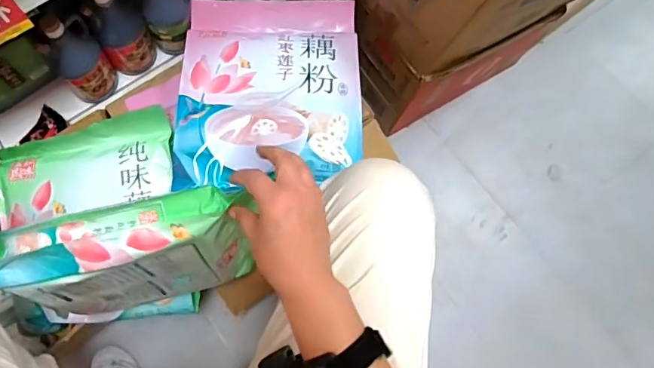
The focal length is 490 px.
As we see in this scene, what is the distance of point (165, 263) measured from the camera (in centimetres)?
52.8

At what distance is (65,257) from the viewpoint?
465 millimetres

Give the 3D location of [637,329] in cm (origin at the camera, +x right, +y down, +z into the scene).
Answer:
(54.4, 25.3, 100.3)

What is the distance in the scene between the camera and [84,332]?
2.806ft

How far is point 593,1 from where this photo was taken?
1.051 meters

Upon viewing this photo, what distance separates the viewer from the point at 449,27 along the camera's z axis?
0.662 m

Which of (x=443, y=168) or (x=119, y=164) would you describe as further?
(x=443, y=168)

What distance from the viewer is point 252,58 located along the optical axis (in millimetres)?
740

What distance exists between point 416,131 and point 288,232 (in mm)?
642

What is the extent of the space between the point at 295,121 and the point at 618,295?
70.4 centimetres

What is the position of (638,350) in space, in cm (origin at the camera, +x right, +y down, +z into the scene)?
(54.2, 28.9, 99.9)

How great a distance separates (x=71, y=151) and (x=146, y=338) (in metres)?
0.394

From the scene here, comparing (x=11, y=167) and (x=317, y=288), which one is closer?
(x=317, y=288)

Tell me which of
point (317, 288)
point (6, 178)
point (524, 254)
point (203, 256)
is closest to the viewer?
point (317, 288)

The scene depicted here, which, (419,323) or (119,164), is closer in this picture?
(419,323)

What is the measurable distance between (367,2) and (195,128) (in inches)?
13.82

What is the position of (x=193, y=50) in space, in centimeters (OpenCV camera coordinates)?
(-21.4, -21.4, 74.1)

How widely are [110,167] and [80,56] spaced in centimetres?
19.1

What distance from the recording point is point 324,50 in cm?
76.1

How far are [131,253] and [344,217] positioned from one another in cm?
22.8

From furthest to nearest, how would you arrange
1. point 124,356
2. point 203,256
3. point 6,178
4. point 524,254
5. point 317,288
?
point 524,254 > point 124,356 > point 6,178 > point 203,256 > point 317,288

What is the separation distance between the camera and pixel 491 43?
29.03 inches

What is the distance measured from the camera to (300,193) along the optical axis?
45.4 cm
